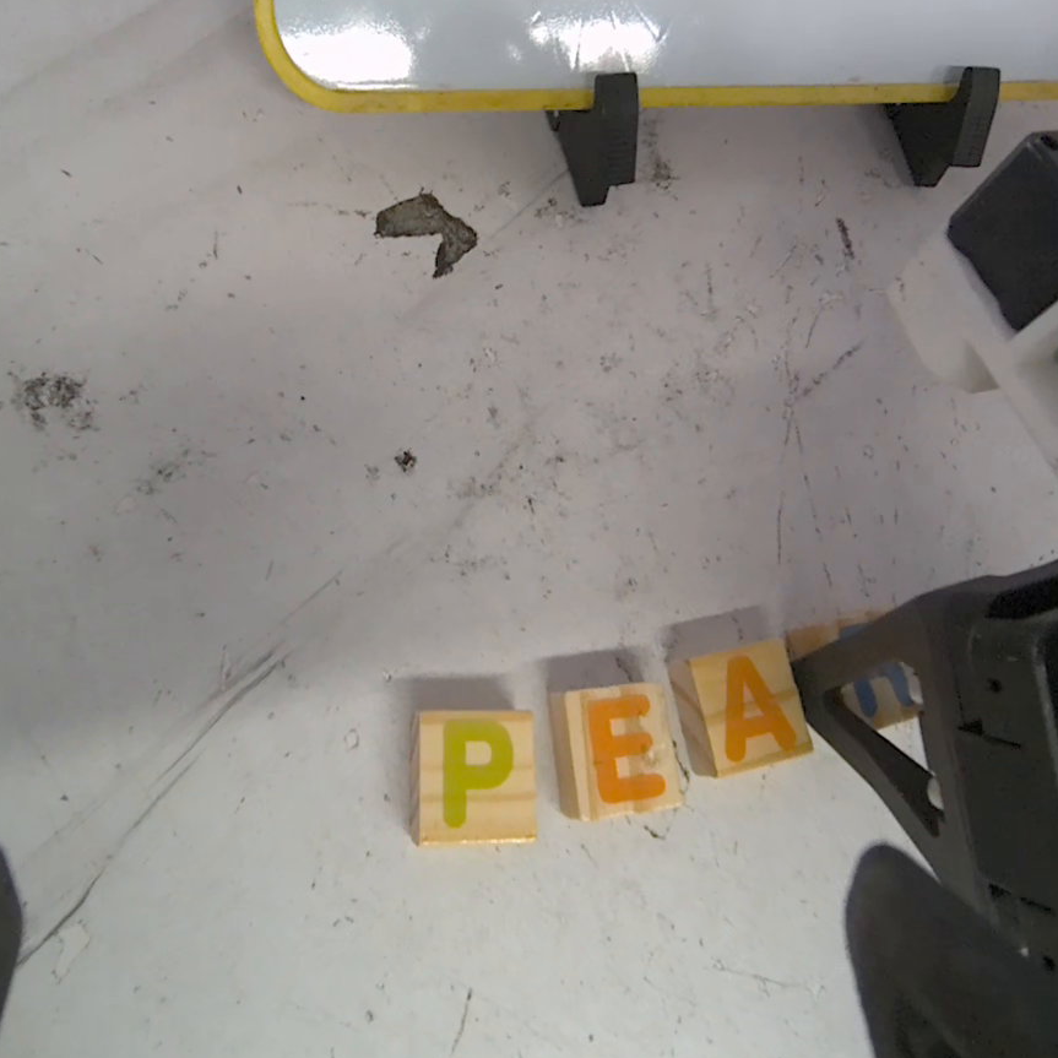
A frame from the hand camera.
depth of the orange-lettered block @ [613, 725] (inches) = 9
